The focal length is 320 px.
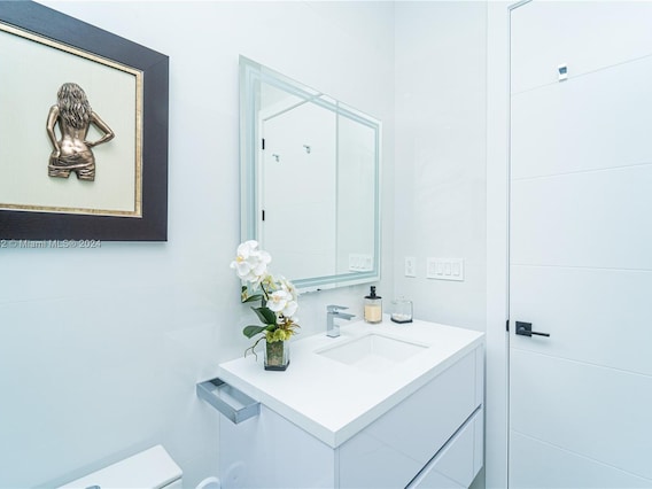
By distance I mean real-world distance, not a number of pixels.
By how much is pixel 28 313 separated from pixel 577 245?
1.74 metres

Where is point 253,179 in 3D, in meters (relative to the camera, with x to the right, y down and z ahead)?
(-0.25, -0.22, 1.10)

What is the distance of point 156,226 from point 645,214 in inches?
62.8

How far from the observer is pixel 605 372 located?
1.21 meters

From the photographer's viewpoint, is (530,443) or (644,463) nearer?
(644,463)

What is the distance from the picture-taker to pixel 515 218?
1399 millimetres

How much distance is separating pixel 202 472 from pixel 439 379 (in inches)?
32.0

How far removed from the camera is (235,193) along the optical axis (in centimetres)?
108

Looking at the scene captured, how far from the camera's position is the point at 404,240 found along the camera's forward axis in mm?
1755

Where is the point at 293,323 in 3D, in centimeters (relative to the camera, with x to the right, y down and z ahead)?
(-10, 25, 101)

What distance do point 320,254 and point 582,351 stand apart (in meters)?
1.09

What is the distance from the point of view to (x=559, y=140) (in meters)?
1.29

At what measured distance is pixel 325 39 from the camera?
1.42 meters

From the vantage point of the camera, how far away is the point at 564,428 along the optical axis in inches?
50.9

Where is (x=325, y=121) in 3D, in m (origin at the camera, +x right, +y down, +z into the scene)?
(0.00, -0.54, 1.41)

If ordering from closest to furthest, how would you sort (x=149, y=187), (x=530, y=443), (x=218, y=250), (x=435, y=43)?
(x=149, y=187)
(x=218, y=250)
(x=530, y=443)
(x=435, y=43)

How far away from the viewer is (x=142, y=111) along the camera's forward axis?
2.82 ft

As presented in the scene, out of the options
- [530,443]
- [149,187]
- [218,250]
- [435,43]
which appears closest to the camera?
[149,187]

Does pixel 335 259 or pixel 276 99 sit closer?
pixel 276 99

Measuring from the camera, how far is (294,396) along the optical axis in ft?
2.73

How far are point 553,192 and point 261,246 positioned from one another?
3.86ft

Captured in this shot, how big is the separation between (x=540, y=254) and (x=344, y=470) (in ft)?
3.76

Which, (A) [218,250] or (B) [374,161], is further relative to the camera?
(B) [374,161]
